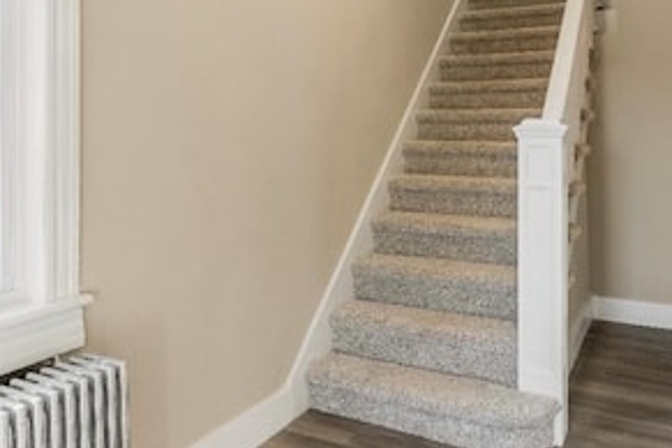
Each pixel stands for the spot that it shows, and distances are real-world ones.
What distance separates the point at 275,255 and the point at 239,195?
40 centimetres

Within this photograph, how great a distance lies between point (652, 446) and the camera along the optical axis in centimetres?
303

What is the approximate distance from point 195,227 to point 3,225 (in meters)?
0.75

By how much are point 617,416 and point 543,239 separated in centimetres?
89

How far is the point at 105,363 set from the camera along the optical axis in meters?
1.82

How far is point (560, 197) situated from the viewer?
2.94 metres

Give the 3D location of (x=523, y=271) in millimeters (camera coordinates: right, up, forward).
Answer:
(727, -173, 3039)

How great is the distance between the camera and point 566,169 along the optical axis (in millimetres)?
3119

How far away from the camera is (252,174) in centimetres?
274

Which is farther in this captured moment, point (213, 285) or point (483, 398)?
point (483, 398)

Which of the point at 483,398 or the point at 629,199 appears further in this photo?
the point at 629,199

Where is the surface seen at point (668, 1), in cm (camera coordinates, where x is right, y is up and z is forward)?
(201, 139, 458)

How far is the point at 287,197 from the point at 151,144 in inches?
37.0

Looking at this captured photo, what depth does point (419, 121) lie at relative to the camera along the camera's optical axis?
4.49 metres

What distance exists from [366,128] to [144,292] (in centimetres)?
190

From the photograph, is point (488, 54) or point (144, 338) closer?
point (144, 338)

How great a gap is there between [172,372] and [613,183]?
3440mm

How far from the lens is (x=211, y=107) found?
2448 mm

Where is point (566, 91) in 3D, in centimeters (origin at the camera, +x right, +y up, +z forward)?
(97, 58, 319)

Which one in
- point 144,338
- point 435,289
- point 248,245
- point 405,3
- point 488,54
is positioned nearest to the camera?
point 144,338

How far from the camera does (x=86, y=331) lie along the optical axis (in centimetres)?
198

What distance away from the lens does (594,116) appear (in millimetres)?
4788

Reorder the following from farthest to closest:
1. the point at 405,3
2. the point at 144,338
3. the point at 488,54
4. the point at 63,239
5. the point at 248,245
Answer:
1. the point at 488,54
2. the point at 405,3
3. the point at 248,245
4. the point at 144,338
5. the point at 63,239
